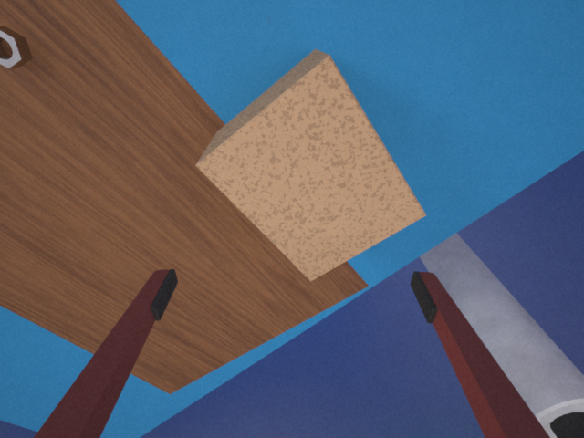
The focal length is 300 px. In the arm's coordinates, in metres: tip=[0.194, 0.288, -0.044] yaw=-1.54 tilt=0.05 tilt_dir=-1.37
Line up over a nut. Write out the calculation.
Nut: pixel (18, 48)
Where the gripper would land: (291, 236)
Offset right in the image ≈ -0.136 m
Offset up in the image ≈ 0.083 m
Image right, in the arm's axes = (cos(yaw), sin(yaw)) = (cos(-1.54), sin(-1.54)) = (0.031, -1.000)
Image up, in the arm's axes = (-sin(yaw), cos(yaw)) = (1.000, 0.031)
Move = offset right × image right + offset up × image up = -0.136 × (0.031, -1.000) + 0.083 × (1.000, 0.031) = (0.079, 0.139) m
Goal = tip + move = (0.194, 0.288) + (0.079, 0.139) = (0.273, 0.427) m
Length of the move = √(0.079² + 0.139²) = 0.160 m
Already lined up (within 0.02 m)? 0.160 ≥ 0.02, so no
